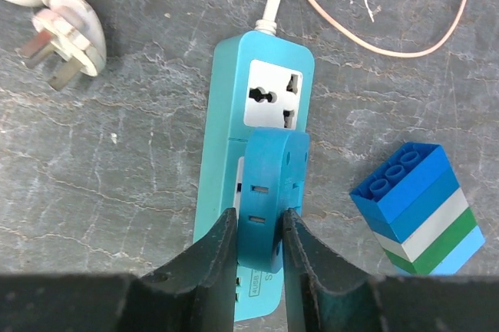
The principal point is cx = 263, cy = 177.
Operator: In inches, how far is the white plug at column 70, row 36 from the fingertips along x, y and z, given camera axes x right, y down, z forward? Positive values mean it lies in that axis's positive direction from the fingertips.
Robot: (-3.3, -3.1, -0.2)
Operator: What are the coordinates, in inches, of the teal power strip in a camera-centered frame with axes x right, y down, z forward?
Robot: (-0.2, -2.4, 6.4)
